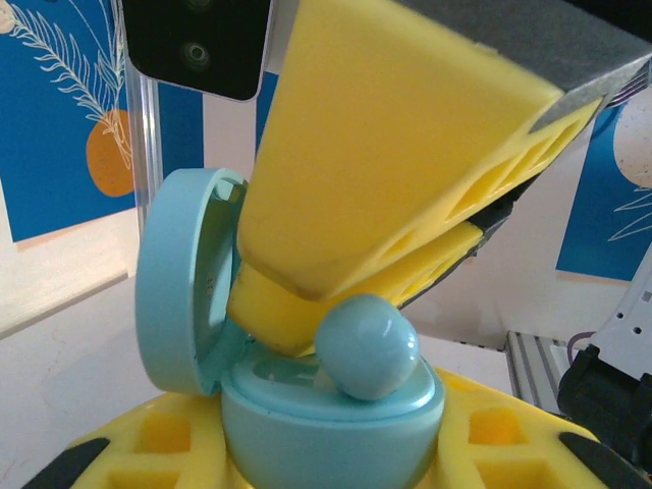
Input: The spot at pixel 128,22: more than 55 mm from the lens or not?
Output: Yes.
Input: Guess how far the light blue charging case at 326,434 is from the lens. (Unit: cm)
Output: About 6.0 cm.
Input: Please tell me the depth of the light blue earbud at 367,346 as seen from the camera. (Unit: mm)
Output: About 61 mm.
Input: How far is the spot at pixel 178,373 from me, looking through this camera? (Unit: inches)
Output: About 2.6 in.
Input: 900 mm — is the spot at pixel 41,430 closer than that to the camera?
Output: Yes.
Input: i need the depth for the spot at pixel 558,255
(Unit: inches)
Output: About 25.1 in.
